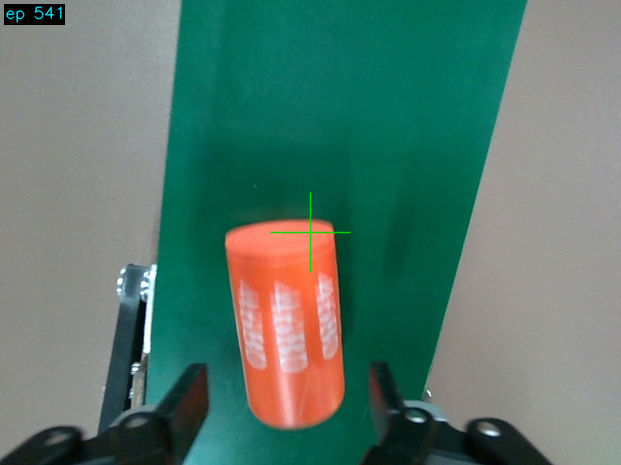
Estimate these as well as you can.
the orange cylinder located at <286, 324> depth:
5.4 in.
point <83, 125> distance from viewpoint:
8.9 in.
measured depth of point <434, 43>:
6.5 in.
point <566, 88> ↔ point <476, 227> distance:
4.3 in.
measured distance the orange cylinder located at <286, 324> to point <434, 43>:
5.4 in.
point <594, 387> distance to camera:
12.0 in.
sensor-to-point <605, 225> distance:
10.8 in.
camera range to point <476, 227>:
10.5 in.
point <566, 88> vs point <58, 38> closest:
Point <58, 38>.
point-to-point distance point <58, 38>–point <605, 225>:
15.1 in.
